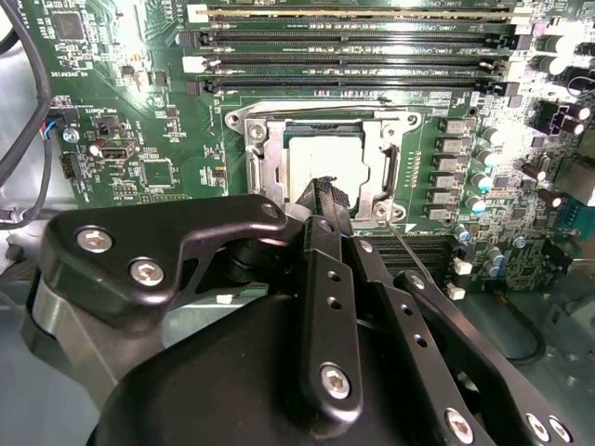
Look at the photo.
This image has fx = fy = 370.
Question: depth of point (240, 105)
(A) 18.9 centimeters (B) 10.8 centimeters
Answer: (A) 18.9 centimeters

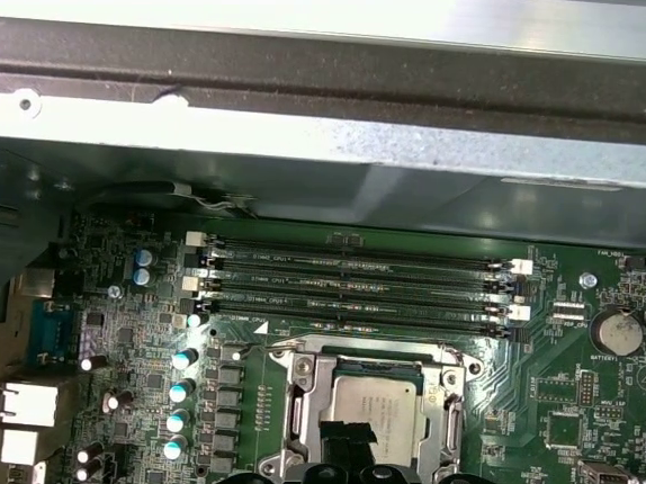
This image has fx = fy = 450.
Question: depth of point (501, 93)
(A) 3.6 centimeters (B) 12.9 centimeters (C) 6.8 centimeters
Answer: (C) 6.8 centimeters

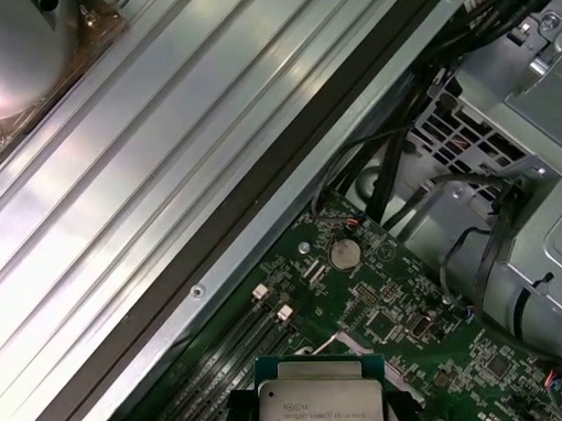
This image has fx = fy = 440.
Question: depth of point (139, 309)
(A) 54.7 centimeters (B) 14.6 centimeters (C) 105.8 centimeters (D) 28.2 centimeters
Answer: (B) 14.6 centimeters

